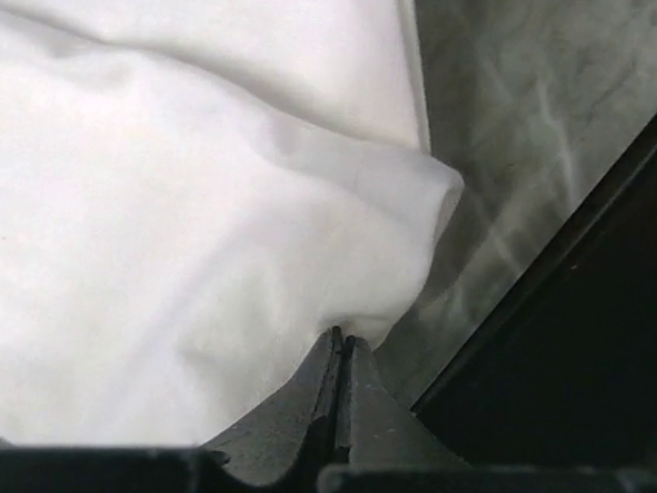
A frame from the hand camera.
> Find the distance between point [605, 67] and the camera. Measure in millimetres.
about 141 millimetres
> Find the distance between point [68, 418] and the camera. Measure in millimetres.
about 179 millimetres
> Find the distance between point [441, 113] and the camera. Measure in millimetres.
about 151 millimetres
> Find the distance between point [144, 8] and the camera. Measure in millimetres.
about 169 millimetres
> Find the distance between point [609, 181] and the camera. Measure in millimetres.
about 142 millimetres
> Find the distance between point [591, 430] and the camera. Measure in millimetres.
about 144 millimetres
